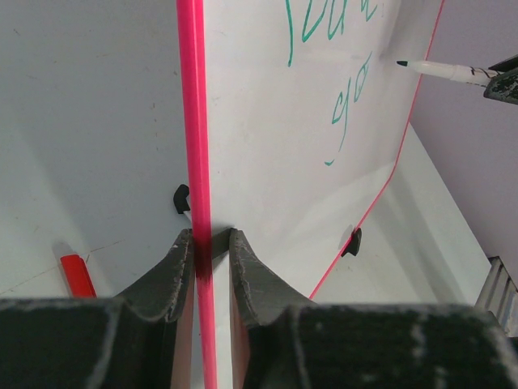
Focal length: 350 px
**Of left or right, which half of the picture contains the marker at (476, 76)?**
right

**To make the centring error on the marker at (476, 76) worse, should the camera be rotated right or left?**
left

